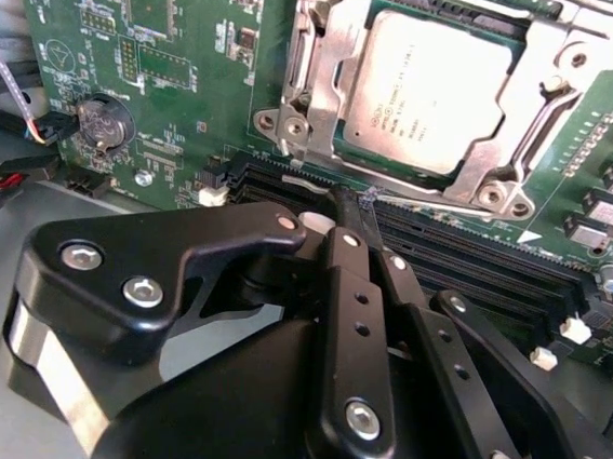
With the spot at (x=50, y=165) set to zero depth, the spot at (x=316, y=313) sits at -10.1 centimeters.
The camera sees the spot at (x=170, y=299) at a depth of 7.3 centimeters.
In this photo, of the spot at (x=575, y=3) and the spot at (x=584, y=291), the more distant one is the spot at (x=584, y=291).
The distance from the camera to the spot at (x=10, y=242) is 17.6 centimeters.
